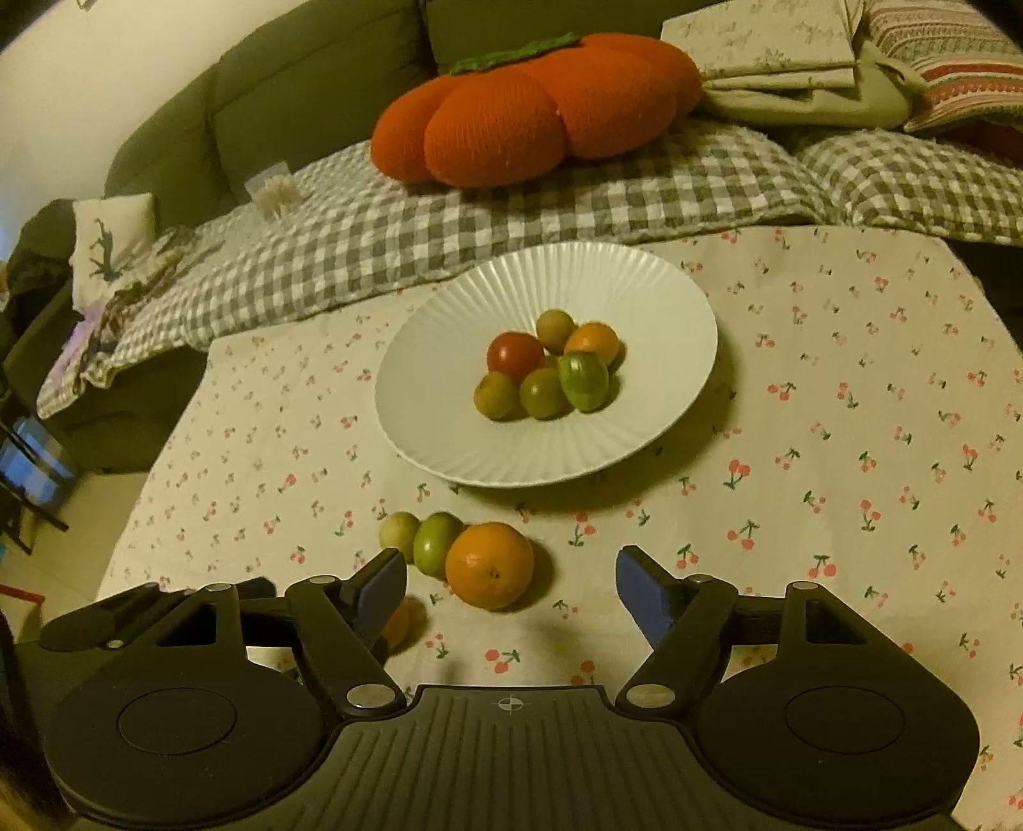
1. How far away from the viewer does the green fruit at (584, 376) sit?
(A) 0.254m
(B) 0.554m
A
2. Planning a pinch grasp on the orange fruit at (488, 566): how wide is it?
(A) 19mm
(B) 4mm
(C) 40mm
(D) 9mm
C
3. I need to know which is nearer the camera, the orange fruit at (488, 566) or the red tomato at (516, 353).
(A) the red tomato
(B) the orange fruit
B
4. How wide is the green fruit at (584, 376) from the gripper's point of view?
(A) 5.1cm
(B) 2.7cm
B
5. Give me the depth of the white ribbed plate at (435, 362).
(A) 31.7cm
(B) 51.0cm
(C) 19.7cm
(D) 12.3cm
A
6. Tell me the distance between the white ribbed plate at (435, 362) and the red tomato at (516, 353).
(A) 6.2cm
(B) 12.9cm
A
